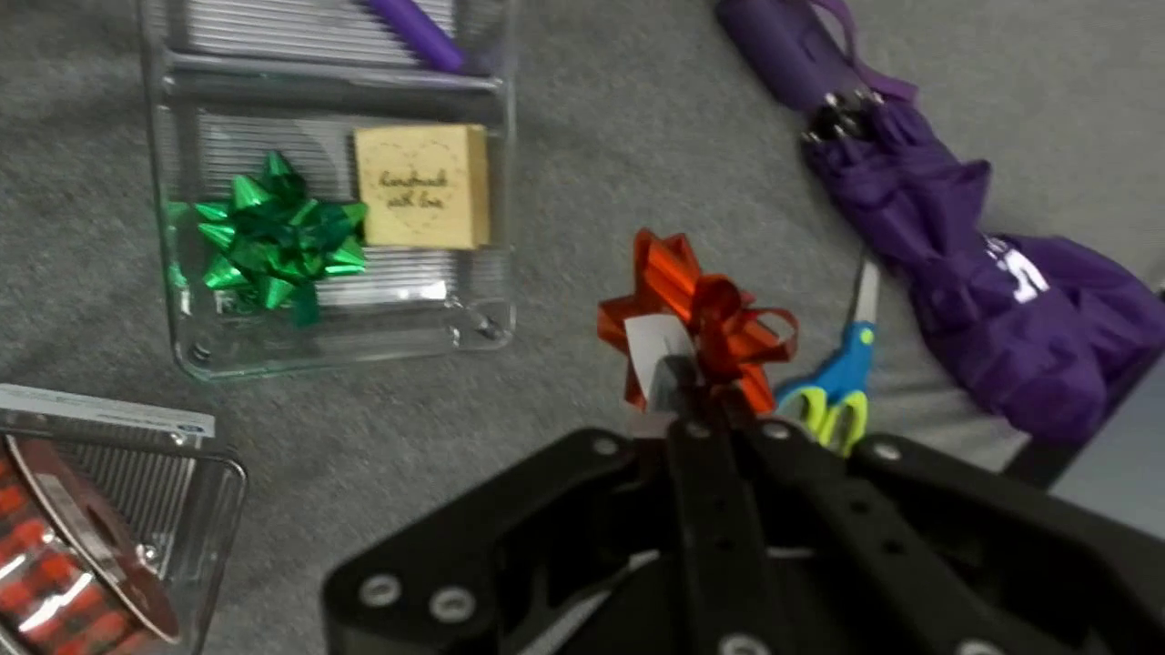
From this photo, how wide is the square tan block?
~0.057 m
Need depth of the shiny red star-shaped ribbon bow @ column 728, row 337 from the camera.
~0.153 m
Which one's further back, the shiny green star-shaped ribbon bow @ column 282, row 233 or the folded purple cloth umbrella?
the folded purple cloth umbrella
